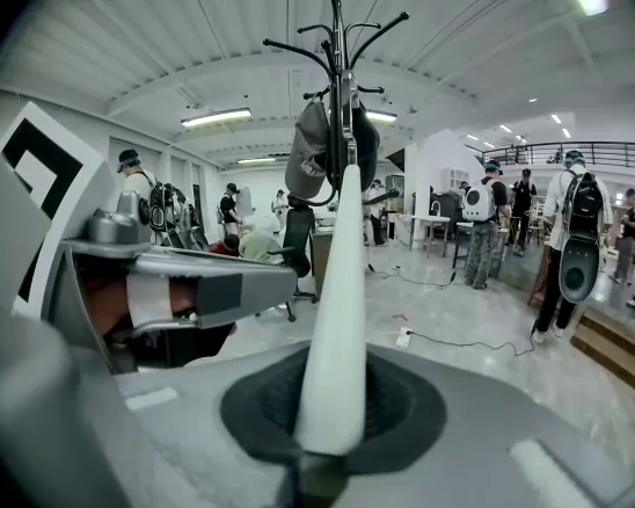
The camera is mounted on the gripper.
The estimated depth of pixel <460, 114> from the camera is 213.8 cm.
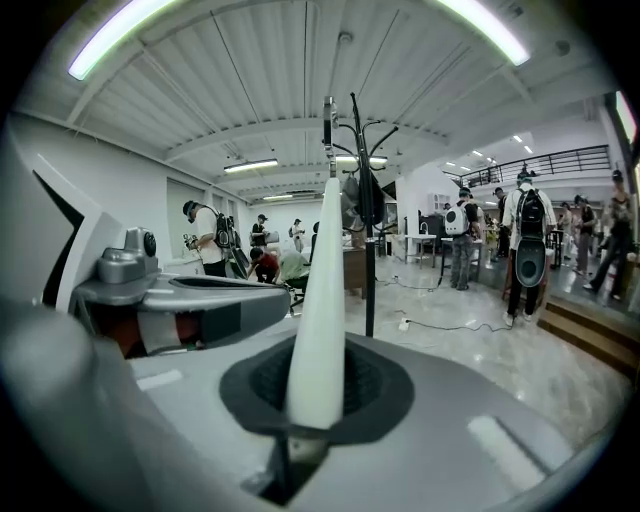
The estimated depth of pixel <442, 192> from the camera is 422.2 cm.
